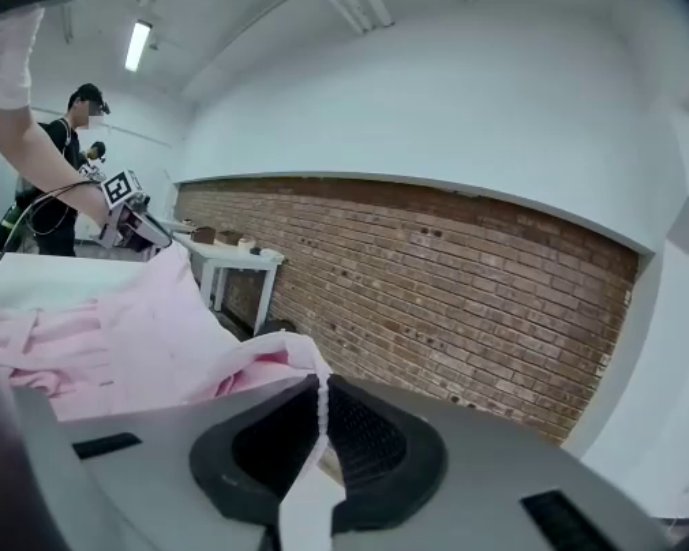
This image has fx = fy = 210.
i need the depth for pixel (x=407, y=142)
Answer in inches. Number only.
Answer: 38.3
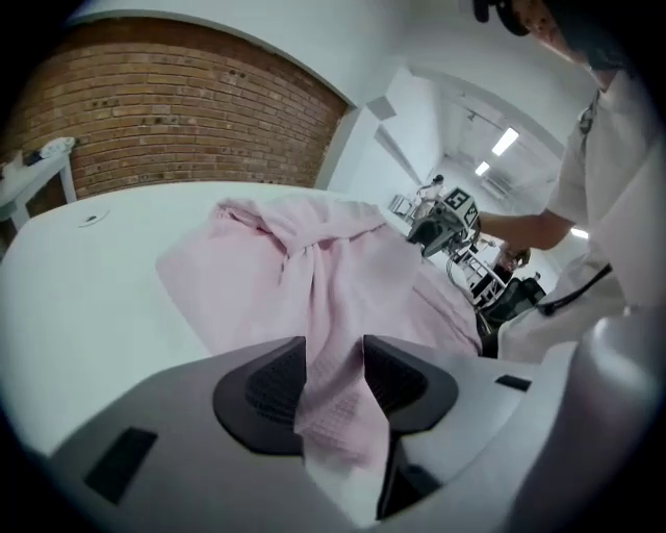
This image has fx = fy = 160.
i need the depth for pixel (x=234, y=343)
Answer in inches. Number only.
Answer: 3.9
